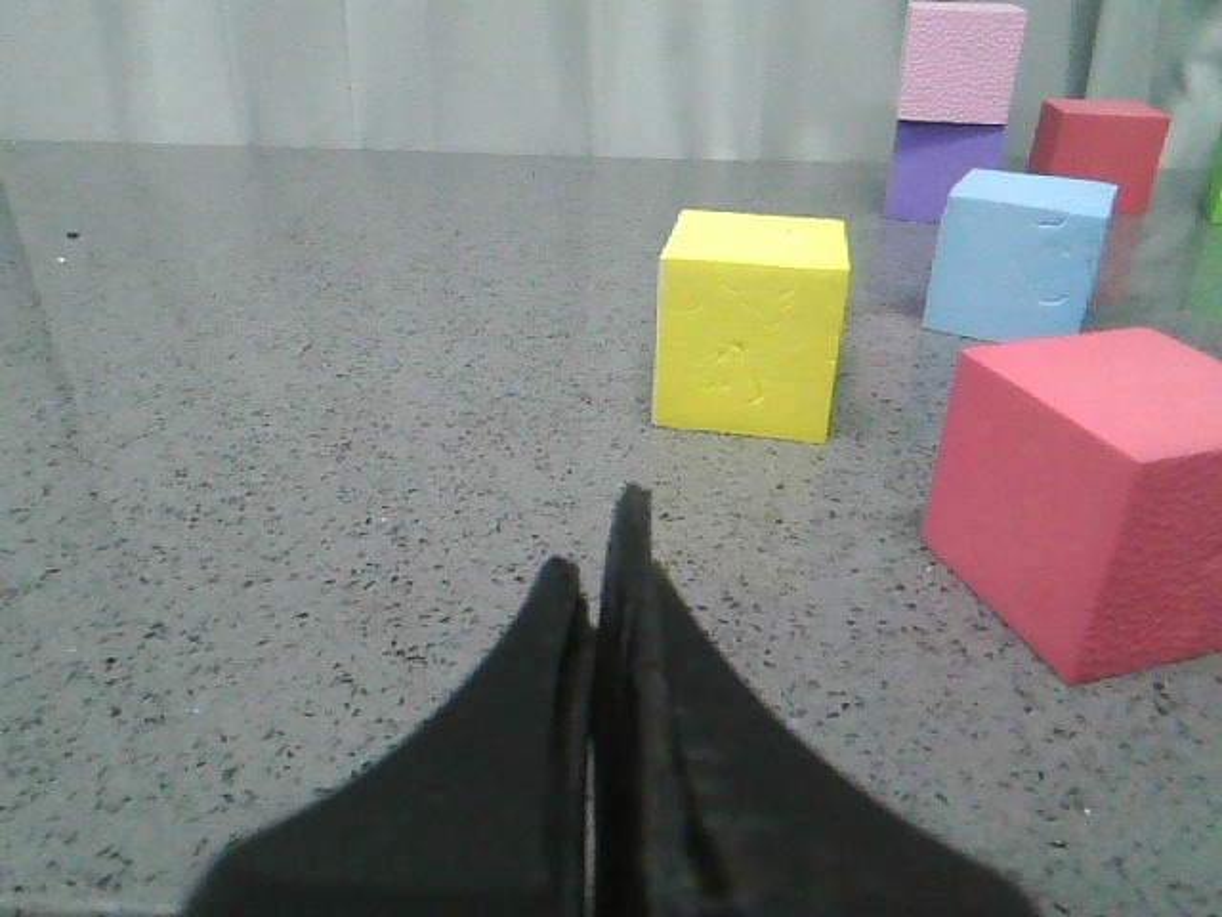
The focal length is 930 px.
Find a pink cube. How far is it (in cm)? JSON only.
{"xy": [1098, 497], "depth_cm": 20.2}
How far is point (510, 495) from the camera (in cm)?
28.6
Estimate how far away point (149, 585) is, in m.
0.244
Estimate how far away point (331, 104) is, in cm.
72.2
